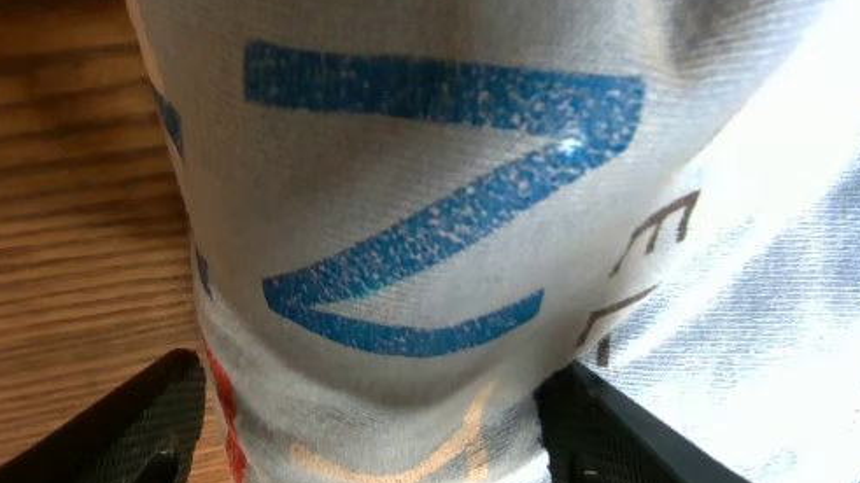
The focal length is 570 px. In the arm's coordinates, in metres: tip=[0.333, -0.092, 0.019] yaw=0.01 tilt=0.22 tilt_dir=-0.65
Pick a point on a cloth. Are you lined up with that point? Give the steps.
Cloth: at (545, 84)
Spot straight below the gripper: (372, 381)
Offset right in the picture ≈ 0.018 m
Offset up in the picture ≈ 0.057 m
Picture right, in the arm's axes = (cos(yaw), sin(yaw)) = (cos(0.01), sin(0.01)) = (1.000, 0.010)
Picture up, in the arm's axes = (-sin(yaw), cos(yaw)) = (-0.010, 1.000)
Move = offset right × picture right + offset up × picture up = 0.018 × (1.000, 0.010) + 0.057 × (-0.010, 1.000) = (0.017, 0.057) m
Target = tip + move = (0.333, -0.092) + (0.017, 0.057) = (0.350, -0.035) m
Length of the move = √(0.017² + 0.057²) = 0.059 m
Lined up (within 0.02 m)? 0.059 ≥ 0.02, so no
